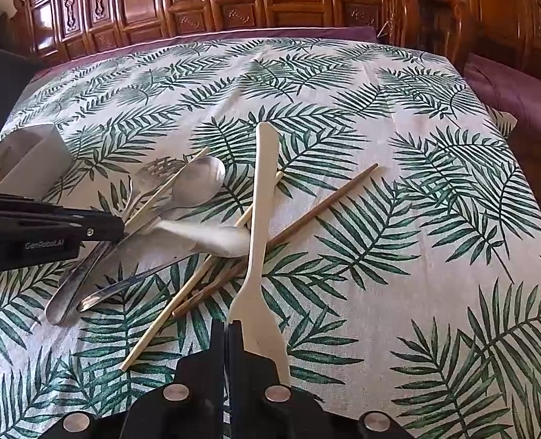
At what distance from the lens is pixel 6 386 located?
142 millimetres

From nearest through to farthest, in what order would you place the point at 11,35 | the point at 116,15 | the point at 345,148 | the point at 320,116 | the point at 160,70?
1. the point at 345,148
2. the point at 320,116
3. the point at 160,70
4. the point at 116,15
5. the point at 11,35

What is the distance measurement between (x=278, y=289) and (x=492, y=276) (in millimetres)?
160

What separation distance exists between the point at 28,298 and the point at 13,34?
2211 millimetres

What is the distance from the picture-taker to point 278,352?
13.9 cm

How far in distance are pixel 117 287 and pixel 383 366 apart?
18.0 cm

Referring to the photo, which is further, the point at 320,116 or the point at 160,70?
the point at 160,70

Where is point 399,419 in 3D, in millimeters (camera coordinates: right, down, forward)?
(73, 102, 134)

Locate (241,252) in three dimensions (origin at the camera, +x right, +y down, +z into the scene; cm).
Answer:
(-1.9, 2.1, 20.3)

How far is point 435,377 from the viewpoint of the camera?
0.483 feet

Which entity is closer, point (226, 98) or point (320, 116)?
point (320, 116)

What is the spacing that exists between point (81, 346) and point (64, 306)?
4.0cm

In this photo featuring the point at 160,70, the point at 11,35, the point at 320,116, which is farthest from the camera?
the point at 11,35

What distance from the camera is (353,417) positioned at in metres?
0.138

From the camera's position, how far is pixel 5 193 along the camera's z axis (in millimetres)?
232

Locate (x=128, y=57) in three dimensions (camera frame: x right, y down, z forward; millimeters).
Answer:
(-316, -395, 628)

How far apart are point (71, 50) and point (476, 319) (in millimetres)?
1942

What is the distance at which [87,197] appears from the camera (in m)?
0.274

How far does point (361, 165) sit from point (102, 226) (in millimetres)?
218

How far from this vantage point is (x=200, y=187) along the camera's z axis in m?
0.253

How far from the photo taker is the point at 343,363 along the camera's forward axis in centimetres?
15.9

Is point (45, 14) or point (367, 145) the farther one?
point (45, 14)

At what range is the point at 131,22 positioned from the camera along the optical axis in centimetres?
118.7
